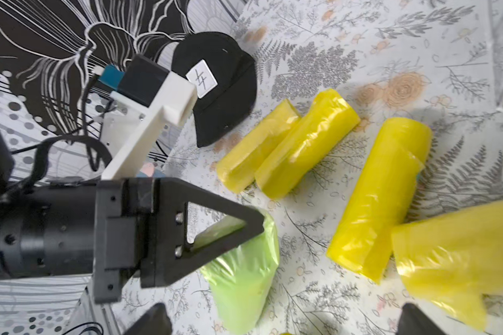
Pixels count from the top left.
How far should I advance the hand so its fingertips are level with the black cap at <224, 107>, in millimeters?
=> 423
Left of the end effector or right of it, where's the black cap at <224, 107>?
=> left
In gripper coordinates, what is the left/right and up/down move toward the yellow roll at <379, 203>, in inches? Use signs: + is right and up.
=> [3.1, -1.5]
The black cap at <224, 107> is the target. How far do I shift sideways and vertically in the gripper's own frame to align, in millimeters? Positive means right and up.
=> [-112, -45]
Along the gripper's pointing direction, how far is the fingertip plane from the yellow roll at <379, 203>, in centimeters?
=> 12.3
